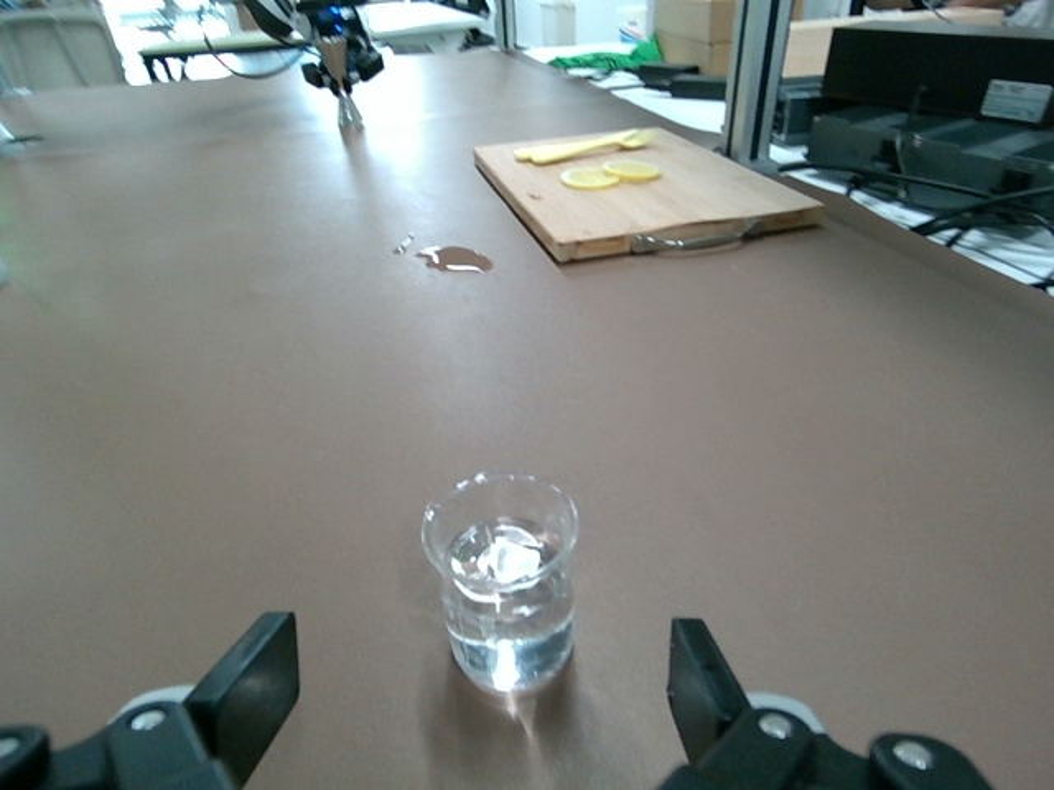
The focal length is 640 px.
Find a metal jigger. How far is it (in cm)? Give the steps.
Position in the image: (335, 48)
Opposite edges: (331, 37), (349, 125)
Span in pixels = √((349 - 331)² + (125 - 37)²) = 90 px
True span ≈ 12.5 cm
Distance from the camera = focal length × true span / span in pixels = 640 × 12.5 / 90 = 88.9 cm
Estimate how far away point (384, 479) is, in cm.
30.4
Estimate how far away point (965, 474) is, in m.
0.287
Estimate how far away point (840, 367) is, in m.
0.363
